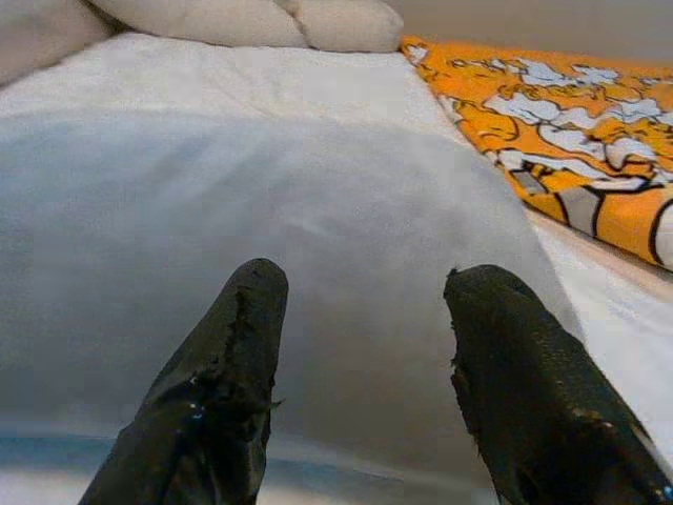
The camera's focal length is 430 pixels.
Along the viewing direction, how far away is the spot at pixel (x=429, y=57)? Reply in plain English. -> The spot at pixel (x=429, y=57) is at a depth of 90.5 cm.
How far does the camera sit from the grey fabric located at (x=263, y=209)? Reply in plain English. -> The distance from the camera to the grey fabric located at (x=263, y=209) is 17.5 cm.
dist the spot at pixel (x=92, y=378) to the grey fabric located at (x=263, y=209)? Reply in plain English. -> The estimated distance from the grey fabric located at (x=263, y=209) to the spot at pixel (x=92, y=378) is 9.2 cm.
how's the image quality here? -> it's fairly soft and grainy, with not much fine detail in the pale areas.
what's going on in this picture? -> two dark gripper fingers reach over a pale grey rounded sheet-like thing on a white surface, with beige cushiony shapes at the back and an orange patterned cloth on the right.
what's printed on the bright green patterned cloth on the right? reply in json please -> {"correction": "the patterned cloth on the right is orange, not green", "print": "white and grey cartoon-like shapes with dark outlines"}
